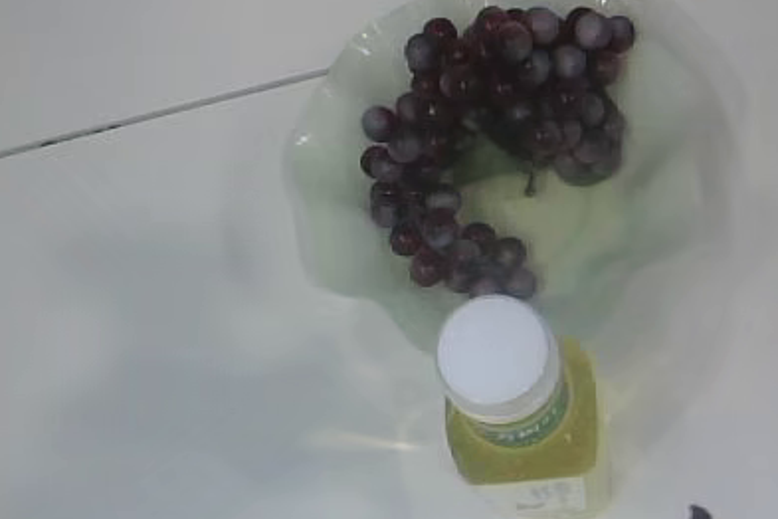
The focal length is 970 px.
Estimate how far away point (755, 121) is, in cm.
56.0
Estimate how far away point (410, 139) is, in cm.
51.7
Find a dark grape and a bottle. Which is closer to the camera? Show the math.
Dark grape: at (426, 264), depth: about 52.8 cm
Bottle: at (523, 413), depth: about 32.5 cm
Comparison: 32.5 < 52.8
Closer: bottle
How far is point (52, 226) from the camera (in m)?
0.60
